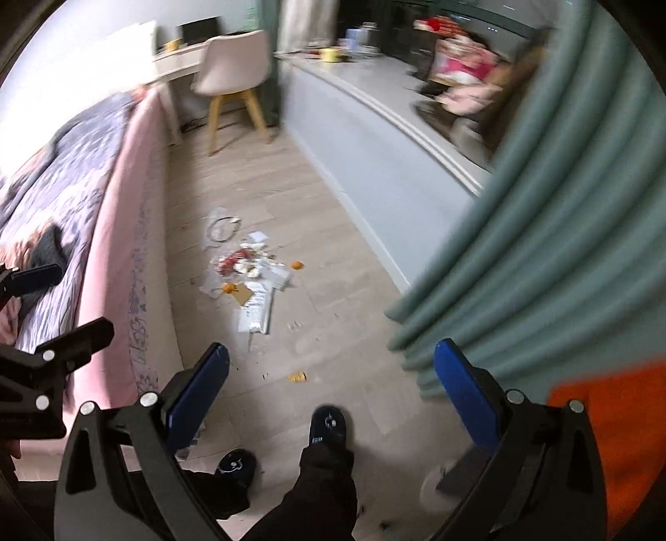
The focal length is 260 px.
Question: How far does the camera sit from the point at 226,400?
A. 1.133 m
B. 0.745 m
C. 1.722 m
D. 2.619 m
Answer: B

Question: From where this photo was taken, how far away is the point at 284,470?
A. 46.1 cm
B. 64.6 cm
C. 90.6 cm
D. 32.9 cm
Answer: B

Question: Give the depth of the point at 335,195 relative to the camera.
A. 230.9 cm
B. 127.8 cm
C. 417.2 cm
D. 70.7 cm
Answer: B

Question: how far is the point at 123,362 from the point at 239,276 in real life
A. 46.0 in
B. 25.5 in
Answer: B

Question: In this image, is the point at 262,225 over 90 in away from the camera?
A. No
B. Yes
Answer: A

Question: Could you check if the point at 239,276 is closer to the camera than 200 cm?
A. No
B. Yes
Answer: B

